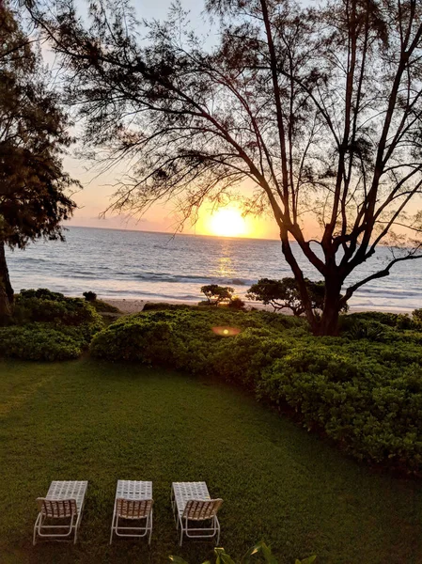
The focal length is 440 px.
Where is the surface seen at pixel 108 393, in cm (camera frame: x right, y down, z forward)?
(-198, 215, 843)

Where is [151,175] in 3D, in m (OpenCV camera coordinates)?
(-1.29, -2.33, 9.53)

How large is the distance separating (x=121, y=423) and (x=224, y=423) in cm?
170

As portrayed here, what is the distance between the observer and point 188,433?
6898mm

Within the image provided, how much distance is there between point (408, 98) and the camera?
9.83m

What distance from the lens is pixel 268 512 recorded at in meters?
5.09

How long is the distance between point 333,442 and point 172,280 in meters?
43.0

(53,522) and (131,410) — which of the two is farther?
(131,410)

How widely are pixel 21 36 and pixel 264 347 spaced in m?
9.60

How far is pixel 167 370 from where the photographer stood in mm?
9820

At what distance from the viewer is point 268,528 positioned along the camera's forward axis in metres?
4.82

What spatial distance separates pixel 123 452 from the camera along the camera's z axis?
621cm

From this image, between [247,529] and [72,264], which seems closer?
[247,529]

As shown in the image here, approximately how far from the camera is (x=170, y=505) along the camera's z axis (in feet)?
16.9

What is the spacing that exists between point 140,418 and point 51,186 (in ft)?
33.0

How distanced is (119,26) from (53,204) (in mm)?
8045

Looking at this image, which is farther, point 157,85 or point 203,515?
point 157,85

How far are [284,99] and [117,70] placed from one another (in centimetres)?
380

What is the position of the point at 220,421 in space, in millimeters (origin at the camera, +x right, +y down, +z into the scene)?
(160, 2373, 7410)

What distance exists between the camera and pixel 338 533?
4824 mm

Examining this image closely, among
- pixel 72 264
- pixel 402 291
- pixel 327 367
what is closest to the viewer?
pixel 327 367

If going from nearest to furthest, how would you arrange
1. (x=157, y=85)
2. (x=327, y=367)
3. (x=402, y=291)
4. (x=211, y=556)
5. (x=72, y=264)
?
(x=211, y=556) → (x=327, y=367) → (x=157, y=85) → (x=402, y=291) → (x=72, y=264)

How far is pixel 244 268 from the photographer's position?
73.8 meters
